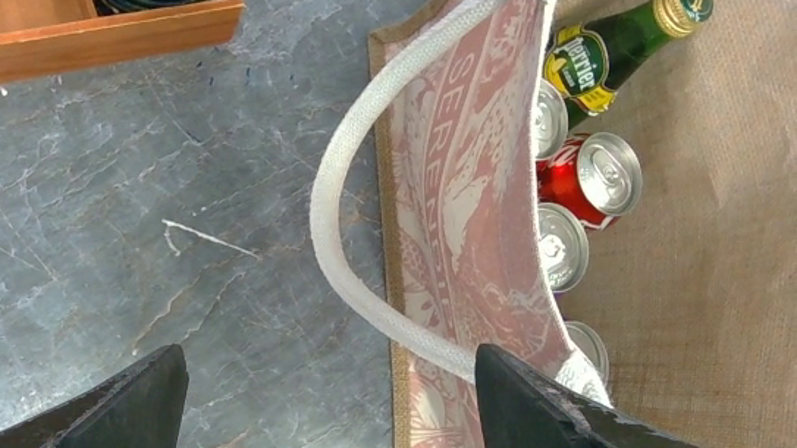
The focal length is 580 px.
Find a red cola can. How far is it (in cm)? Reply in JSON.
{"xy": [593, 176], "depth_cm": 35.3}
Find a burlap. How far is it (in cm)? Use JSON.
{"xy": [687, 291], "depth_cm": 35.5}
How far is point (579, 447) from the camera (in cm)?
8.6
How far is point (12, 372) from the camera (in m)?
0.335
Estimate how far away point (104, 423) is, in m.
0.096
